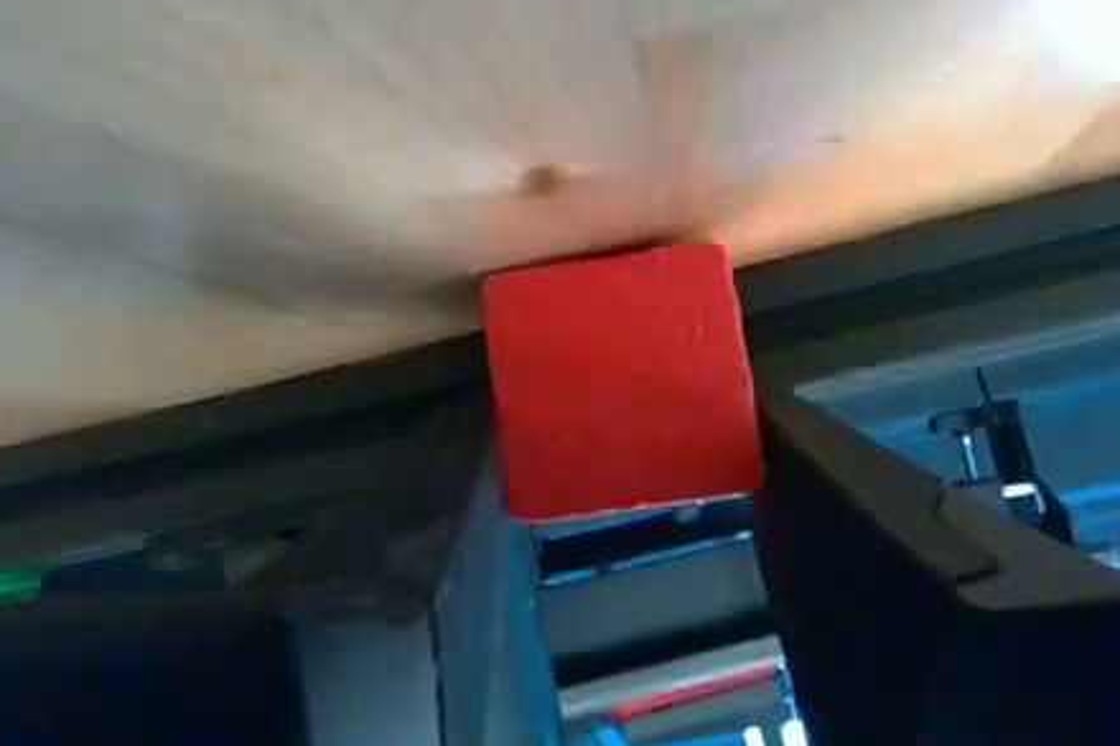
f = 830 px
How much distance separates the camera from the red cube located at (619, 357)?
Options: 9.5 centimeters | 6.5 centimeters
9.5 centimeters
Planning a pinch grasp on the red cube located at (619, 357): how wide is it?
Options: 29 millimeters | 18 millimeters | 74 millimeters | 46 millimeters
29 millimeters
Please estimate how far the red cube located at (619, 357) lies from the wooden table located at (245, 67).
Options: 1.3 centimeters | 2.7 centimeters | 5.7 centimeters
5.7 centimeters
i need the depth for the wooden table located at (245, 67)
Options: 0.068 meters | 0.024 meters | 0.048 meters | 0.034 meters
0.048 meters
